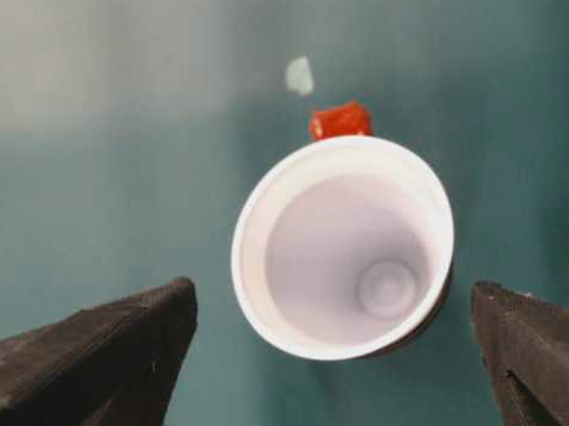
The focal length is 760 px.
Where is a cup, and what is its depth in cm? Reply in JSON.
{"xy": [342, 251], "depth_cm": 31.0}
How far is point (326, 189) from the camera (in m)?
0.283
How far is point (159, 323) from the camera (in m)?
0.106
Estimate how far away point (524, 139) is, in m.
0.341
